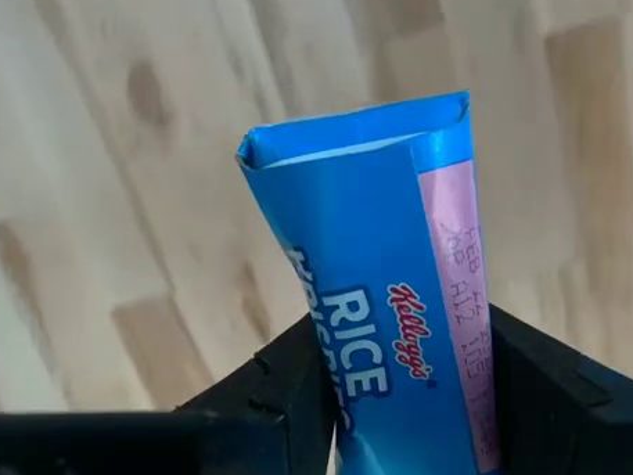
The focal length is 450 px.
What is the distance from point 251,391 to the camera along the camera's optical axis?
0.065 m

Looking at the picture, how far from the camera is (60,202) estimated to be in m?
0.258

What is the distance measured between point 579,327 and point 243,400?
9.52 inches

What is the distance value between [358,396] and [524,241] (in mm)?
189

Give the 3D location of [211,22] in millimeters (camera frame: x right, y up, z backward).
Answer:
(-51, 105, -226)

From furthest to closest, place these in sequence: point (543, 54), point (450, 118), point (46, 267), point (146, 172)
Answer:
point (46, 267), point (146, 172), point (543, 54), point (450, 118)

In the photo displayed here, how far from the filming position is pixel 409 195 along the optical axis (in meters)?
0.067

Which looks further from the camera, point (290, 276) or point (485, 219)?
point (290, 276)

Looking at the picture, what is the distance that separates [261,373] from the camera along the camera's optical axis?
7.0 centimetres

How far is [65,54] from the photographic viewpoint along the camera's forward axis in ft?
0.783

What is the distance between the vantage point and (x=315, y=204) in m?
0.069

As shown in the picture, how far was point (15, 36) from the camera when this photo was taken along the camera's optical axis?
0.240 m

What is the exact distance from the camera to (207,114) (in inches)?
9.33

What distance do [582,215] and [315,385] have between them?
8.29 inches

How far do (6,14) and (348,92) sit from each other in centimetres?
17.2

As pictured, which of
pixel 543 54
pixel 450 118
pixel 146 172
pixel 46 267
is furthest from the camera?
pixel 46 267

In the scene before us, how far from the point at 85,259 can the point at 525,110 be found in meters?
0.251

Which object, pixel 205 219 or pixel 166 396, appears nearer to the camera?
pixel 205 219

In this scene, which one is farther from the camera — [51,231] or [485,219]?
[51,231]

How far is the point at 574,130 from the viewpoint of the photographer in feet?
0.709

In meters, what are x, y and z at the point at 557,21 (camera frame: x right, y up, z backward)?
(0.117, 0.105, -0.205)

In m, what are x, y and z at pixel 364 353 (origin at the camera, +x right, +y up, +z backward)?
(0.008, -0.020, -0.076)
